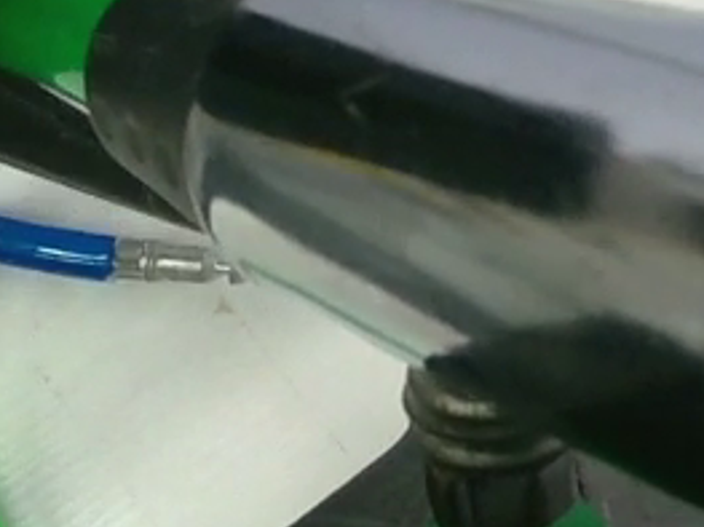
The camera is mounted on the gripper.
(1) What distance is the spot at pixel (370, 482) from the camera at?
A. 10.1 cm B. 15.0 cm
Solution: A
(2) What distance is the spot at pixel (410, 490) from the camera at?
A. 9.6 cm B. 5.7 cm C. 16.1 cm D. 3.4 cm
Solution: A
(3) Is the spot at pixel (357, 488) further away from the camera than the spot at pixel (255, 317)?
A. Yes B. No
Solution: B
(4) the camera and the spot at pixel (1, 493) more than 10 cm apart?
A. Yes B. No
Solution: A
